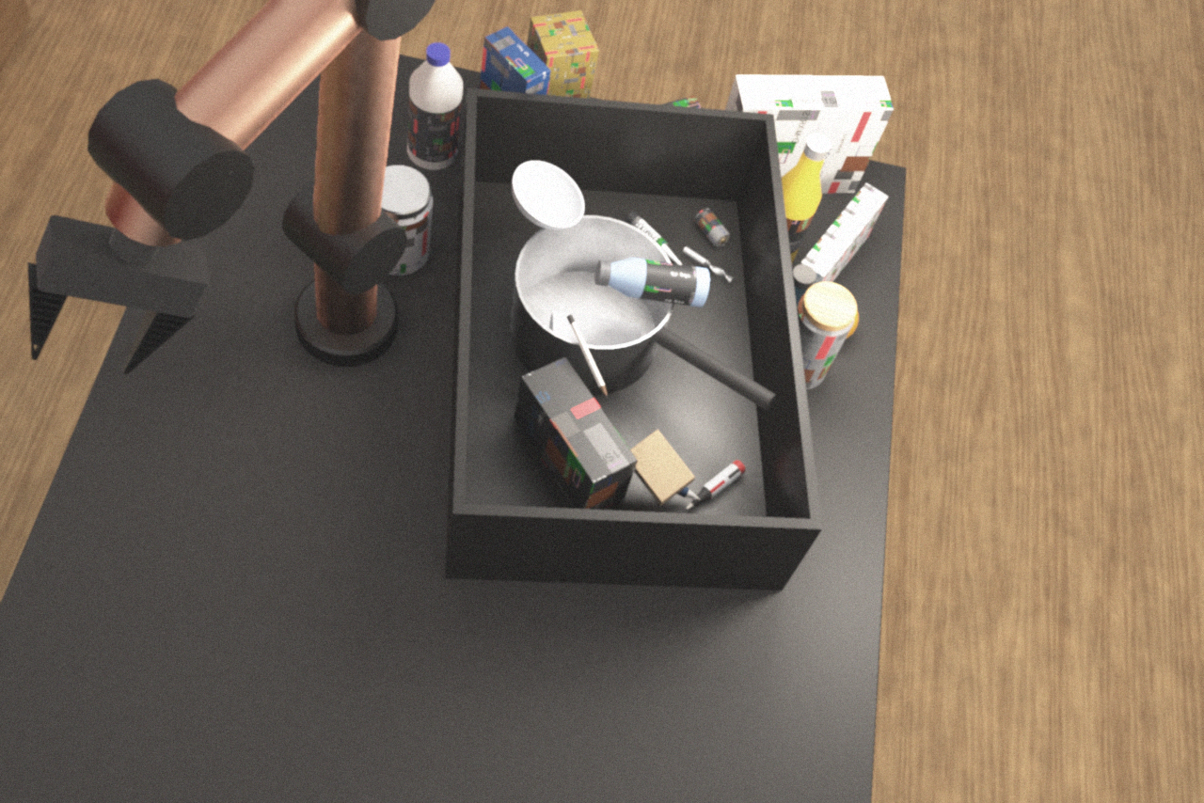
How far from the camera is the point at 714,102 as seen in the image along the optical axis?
320.5 cm

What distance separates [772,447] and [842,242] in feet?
1.04

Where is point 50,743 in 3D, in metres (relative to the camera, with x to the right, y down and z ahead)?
(-0.572, 0.355, 1.434)

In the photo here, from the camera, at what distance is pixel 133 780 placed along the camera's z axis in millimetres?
1427

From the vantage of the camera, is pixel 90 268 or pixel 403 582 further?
pixel 403 582

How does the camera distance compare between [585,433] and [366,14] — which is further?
[585,433]

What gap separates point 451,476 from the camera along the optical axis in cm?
157.8

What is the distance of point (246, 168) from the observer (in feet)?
3.98

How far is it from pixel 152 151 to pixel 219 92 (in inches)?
3.15

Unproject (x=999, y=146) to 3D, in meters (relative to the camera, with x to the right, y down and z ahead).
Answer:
(0.940, -0.604, 3.268)

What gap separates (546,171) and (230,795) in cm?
82.7

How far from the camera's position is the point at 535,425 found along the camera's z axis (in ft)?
5.43

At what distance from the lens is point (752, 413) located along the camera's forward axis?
1.76m

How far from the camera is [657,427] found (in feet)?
5.69

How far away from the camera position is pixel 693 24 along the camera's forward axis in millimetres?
3327

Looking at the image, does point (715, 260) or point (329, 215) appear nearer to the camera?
point (329, 215)

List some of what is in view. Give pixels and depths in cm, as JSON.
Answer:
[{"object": "box", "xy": [660, 467], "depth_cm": 161.8}, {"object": "bottle", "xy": [435, 110], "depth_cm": 179.6}]

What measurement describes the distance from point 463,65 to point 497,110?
1444 millimetres
